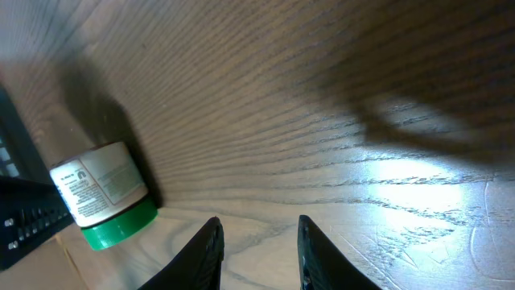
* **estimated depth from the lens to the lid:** 23.1 centimeters.
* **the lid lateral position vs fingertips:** 12.6 centimeters left.
